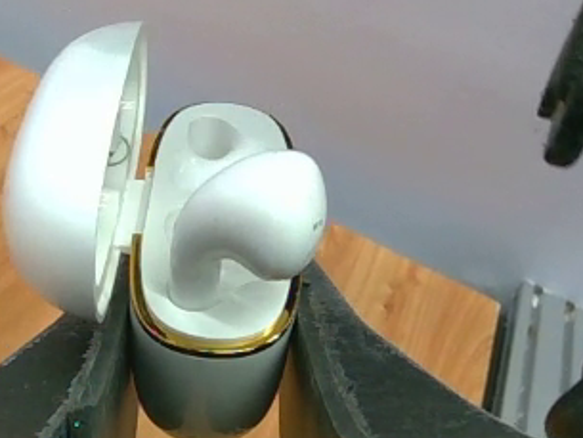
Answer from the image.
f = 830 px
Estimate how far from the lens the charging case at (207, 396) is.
0.086 m.
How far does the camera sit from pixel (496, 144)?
0.709 m.
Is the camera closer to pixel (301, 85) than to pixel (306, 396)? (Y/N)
N.
